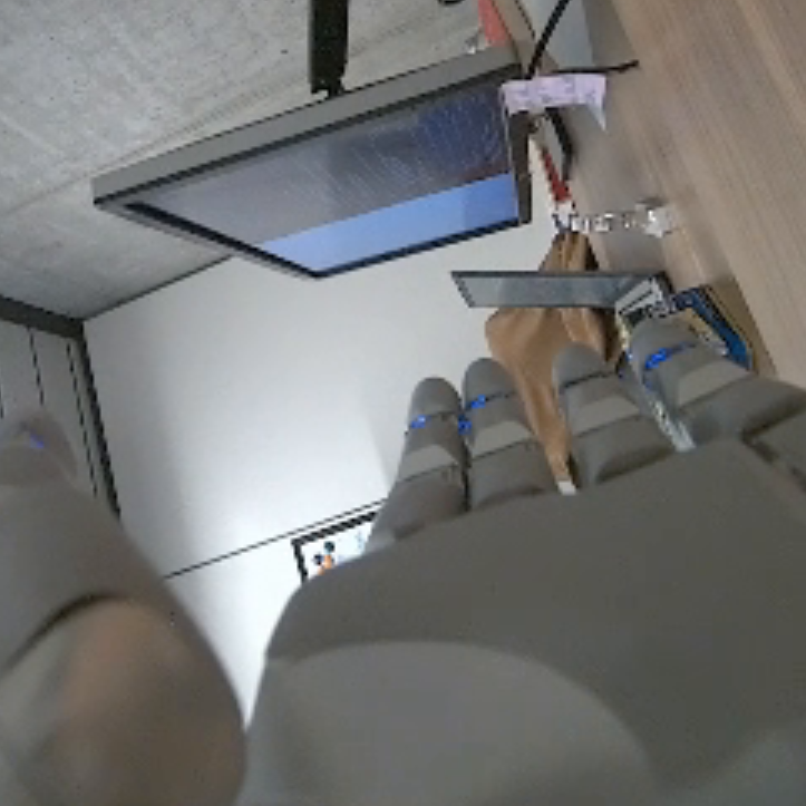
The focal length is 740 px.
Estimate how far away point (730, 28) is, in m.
0.37
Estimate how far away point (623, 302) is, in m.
1.01
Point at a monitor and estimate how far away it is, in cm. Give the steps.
Location: (265, 178)
Edges: (181, 234), (524, 130)
Size in pixels = sqrt((524 - 181)**2 + (234 - 130)**2) = 358 px
True size ~ 35.6 cm
Distance from the camera = focal length * true size / size in pixels = 740 * 35.6 / 358 = 73.6 cm
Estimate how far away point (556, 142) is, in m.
1.16
